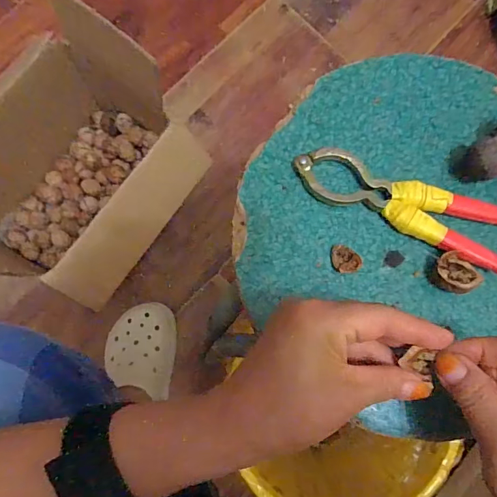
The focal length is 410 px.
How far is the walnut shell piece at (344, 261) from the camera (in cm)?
28.9
